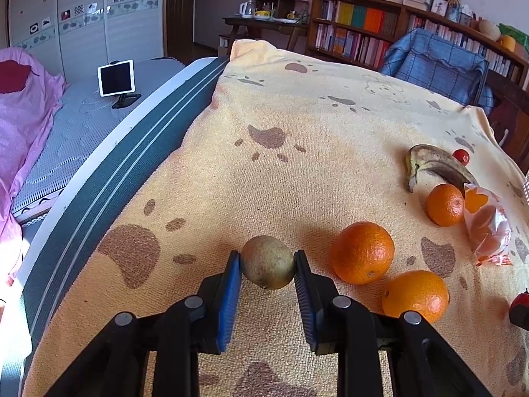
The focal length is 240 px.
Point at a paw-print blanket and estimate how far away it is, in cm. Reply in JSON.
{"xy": [308, 128], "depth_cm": 25.2}
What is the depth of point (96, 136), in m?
0.79
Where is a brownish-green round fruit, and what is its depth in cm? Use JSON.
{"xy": [268, 267], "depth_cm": 10.6}
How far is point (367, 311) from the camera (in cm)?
6.9
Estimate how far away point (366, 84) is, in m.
0.39
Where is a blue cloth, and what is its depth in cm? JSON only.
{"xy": [435, 66], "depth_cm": 83.4}
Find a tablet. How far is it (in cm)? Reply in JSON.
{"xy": [116, 78], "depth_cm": 89.3}
